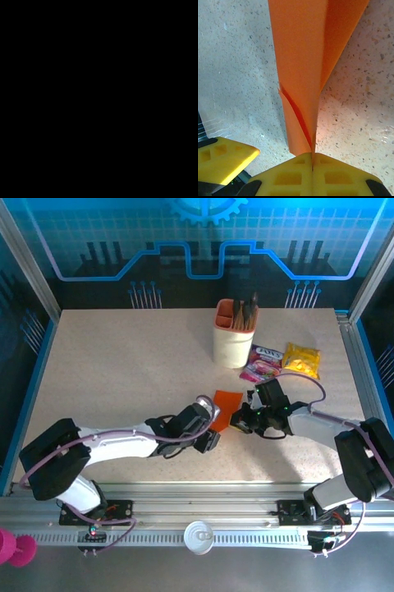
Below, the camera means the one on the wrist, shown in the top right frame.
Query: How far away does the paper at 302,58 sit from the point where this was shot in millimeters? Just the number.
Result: 136
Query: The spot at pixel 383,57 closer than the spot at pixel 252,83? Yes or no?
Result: Yes
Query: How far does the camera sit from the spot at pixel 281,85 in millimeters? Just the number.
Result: 174
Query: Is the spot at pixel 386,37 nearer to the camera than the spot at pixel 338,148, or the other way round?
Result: spot at pixel 386,37
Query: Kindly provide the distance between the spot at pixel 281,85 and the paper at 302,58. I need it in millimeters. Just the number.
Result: 46
